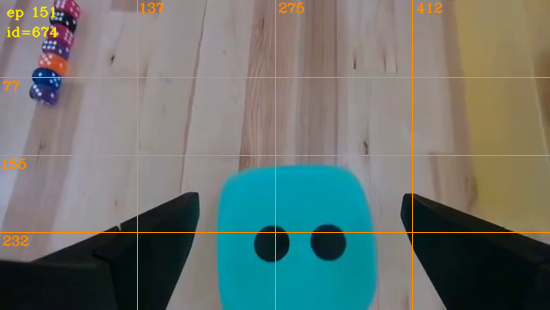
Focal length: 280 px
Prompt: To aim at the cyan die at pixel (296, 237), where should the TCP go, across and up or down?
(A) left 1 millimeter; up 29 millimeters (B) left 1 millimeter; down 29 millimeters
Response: (B) left 1 millimeter; down 29 millimeters

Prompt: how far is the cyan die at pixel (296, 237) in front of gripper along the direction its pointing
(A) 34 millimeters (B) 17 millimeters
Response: (B) 17 millimeters

